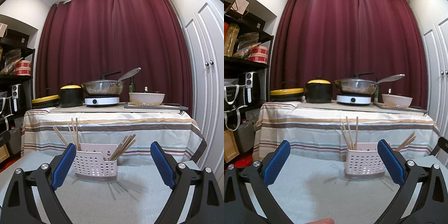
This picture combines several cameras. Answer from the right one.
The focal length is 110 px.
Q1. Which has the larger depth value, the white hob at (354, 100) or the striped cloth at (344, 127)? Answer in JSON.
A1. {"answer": "white hob"}

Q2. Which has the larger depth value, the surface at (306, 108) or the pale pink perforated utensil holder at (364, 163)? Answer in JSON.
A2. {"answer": "surface at (306, 108)"}

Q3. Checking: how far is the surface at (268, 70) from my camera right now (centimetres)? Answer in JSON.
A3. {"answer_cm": 86.2}

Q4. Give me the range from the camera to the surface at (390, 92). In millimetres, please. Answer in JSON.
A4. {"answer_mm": 894}

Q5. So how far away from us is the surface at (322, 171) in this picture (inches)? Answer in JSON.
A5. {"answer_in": 16.4}

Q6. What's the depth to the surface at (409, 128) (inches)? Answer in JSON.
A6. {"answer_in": 20.1}

